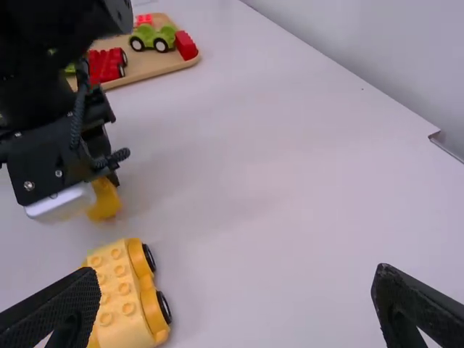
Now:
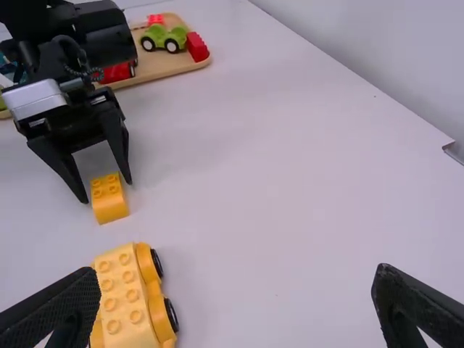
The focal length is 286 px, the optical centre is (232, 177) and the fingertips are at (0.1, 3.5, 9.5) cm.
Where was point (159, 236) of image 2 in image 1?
[151, 233]
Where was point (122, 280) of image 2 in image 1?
[114, 274]
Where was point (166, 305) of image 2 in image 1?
[158, 298]
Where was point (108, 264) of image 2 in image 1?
[100, 260]
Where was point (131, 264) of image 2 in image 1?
[123, 258]
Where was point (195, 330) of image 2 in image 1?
[187, 322]
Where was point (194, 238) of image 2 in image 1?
[186, 233]
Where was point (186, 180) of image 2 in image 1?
[177, 179]
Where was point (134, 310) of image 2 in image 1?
[127, 303]
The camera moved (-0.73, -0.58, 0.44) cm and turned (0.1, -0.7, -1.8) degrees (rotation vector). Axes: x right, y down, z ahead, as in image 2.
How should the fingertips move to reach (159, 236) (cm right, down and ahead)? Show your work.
Match in image 1: (151, 233)
Lens distortion: small
With the camera's turn undone = (151, 233) rotated by (-0.1, 0.7, 1.8) degrees = (153, 231)
Disparity in x = 153 - 159 = -6 px, too small to triangulate
Estimated depth ≈ 28.6 cm
Right of the camera = (x - centre x) · depth / focal length = (159 - 232) · 28.6 / 286 = -7.3 cm
Down from the camera = (y - centre y) · depth / focal length = (236 - 177) · 28.6 / 286 = 5.9 cm
From the fingertips = (right, down, depth) - fingertips = (-7.3, 5.9, 28.6) - (0.1, 3.5, 9.5) = (-7.4, 2.4, 19.1) cm
If I closed now, would that point be between the fingertips? no
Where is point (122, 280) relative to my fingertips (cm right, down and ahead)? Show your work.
Match in image 1: (114, 274)
Lens distortion: small
With the camera's turn undone = (114, 274) rotated by (-0.1, 0.7, 1.8) degrees = (115, 270)
Disparity in y = 270 - 280 = -10 px
Pixels from centre = 270 - 177 = 93 px
Depth = (focal length · move down - pixels from centre · move ahead) / disparity = (286 · (-0.58) - 93 · 0.44) / (-10) = (-165.88 - 40.92) / (-10) = -206.8 / (-10) = 20.7 cm
Right of the camera = (x - centre x) · depth / focal length = (122 - 232) · 20.7 / 286 = -8.0 cm
Down from the camera = (y - centre y) · depth / focal length = (280 - 177) · 20.7 / 286 = 7.5 cm
From the fingertips = (right, down, depth) - fingertips = (-8.0, 7.5, 20.7) - (0.1, 3.5, 9.5) = (-8.1, 4.0, 11.2) cm
If I closed now, would that point be between the fingertips? no
